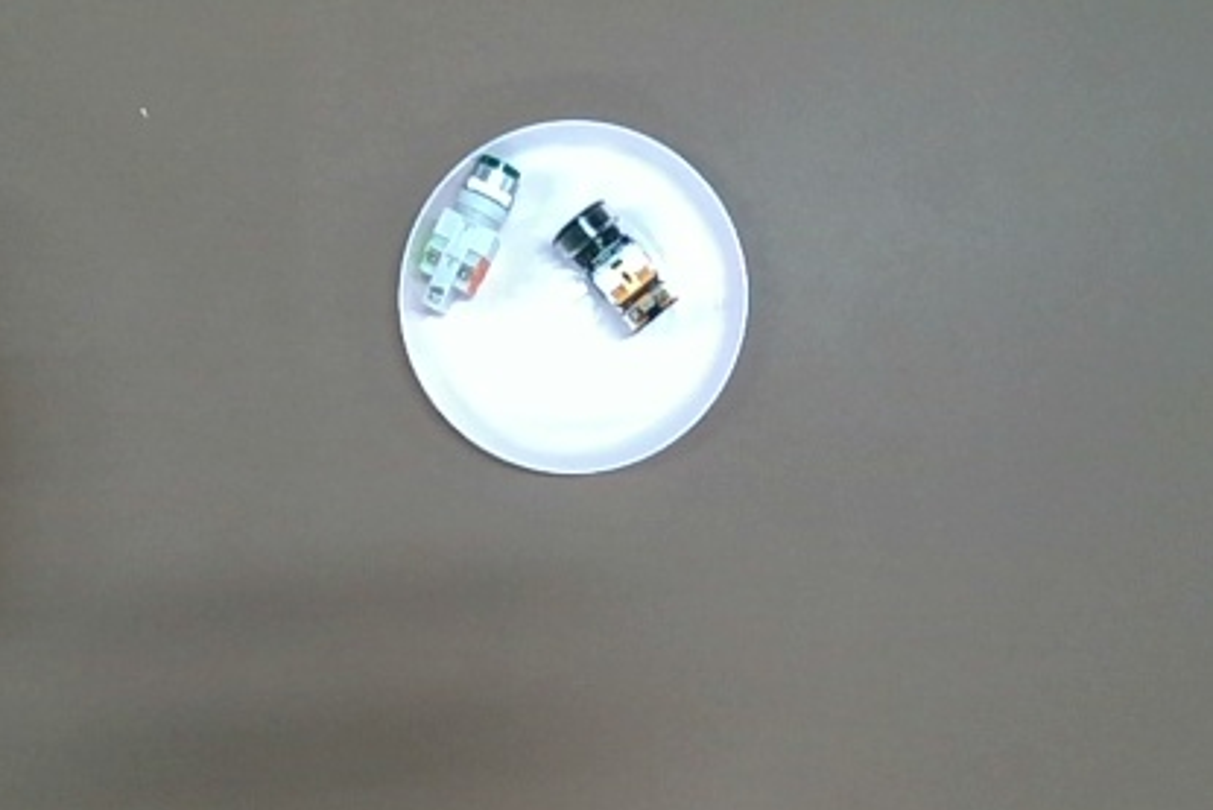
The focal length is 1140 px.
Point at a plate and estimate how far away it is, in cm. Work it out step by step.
Location: (533, 369)
Edges: (572, 121), (572, 472)
Apparent span = 472 - 121 = 351 px
Physical span ≈ 18.5 cm
Depth = focal length × physical span / apparent span = 1140 × 18.5 / 351 = 60.1 cm
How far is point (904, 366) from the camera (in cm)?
61.5
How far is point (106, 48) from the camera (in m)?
0.605
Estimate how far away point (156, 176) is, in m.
0.612
